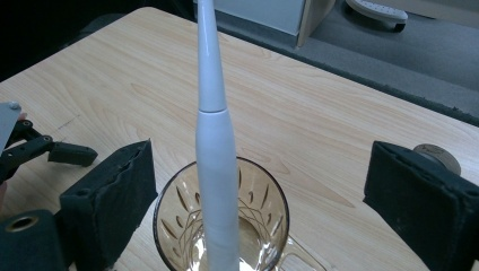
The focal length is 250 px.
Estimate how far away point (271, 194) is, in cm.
16.4
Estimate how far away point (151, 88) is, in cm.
34.5
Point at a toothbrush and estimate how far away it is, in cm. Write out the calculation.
Position in the image: (218, 169)
Endpoints: (195, 137), (232, 134)
Size in pixels = sqrt((232 - 195)**2 + (137 - 134)**2) = 37 px
Physical size ~ 2.1 cm
Depth = focal length * physical size / size in pixels = 250 * 2.1 / 37 = 14.2 cm
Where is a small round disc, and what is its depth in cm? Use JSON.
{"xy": [438, 155], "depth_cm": 28.4}
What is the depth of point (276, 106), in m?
0.327
